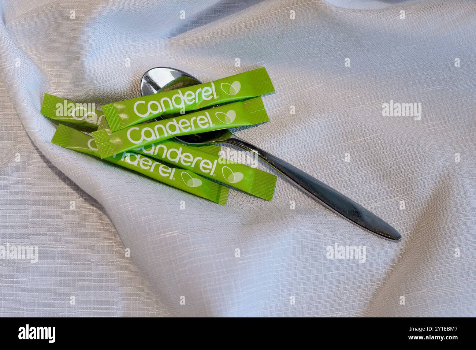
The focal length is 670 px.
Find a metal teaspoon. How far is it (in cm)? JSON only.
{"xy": [287, 169], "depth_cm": 29.8}
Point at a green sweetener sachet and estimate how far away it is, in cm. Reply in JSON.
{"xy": [90, 116], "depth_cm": 30.0}
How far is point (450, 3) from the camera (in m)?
0.314
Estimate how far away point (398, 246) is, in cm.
29.0
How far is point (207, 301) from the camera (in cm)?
27.1
